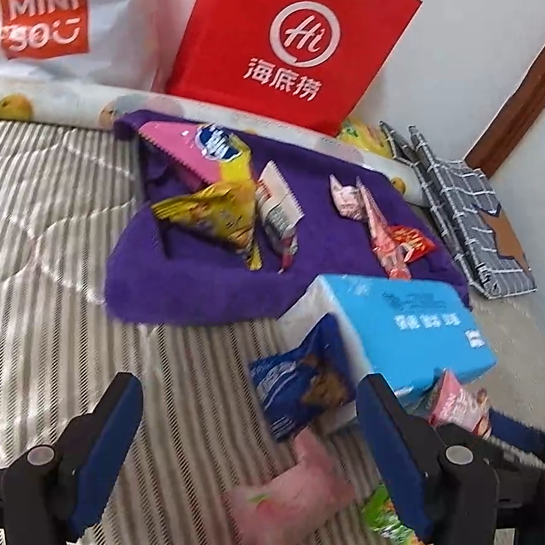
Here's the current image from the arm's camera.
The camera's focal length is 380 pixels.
If the fruit-print roll slid into the pale pink packet seen at (287,502), which way would the pale pink packet seen at (287,502) get knocked from the camera's view, left or right?
(A) left (B) right
B
Which half of the photo would a careless crop have to discard to lose the fruit-print roll, right or left?
(A) right (B) left
B
A curtain is raised over the photo from its bottom edge. Which of the fruit-print roll or the blue snack packet seen at (299,384) gets covered first?
(A) the blue snack packet (B) the fruit-print roll
A
If you rotated this photo by 180 degrees, would the fruit-print roll be the higher of the two, compared with the blue snack packet seen at (299,384)?
(A) no (B) yes
A
